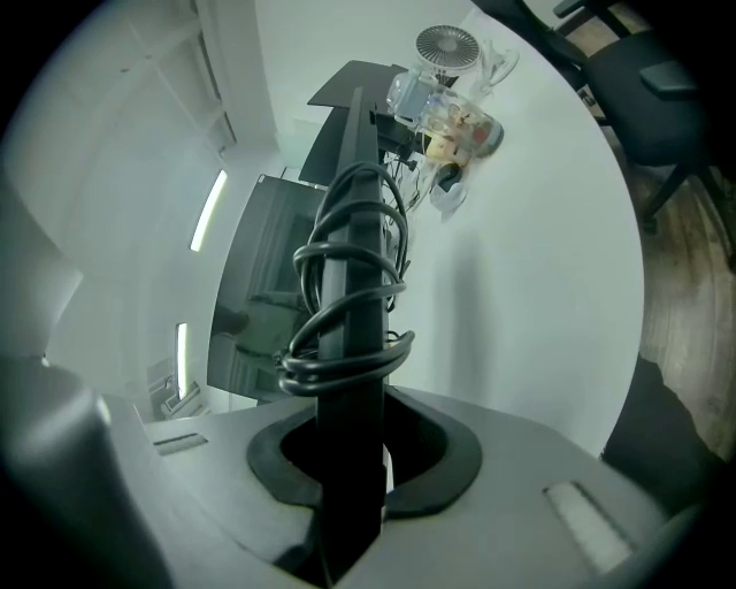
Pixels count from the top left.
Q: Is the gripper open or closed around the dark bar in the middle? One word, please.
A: Closed
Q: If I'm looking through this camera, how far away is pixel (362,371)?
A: roughly 2.6 inches
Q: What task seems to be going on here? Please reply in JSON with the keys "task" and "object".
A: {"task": "handling or holding a bar with a cable wound around it", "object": "long black bar with coiled black cable"}
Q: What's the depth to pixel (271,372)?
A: roughly 16.2 inches
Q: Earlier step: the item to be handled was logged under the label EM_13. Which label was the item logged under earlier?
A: EM_13
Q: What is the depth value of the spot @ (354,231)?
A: roughly 3.3 inches
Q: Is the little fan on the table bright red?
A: No, it's white or grey.
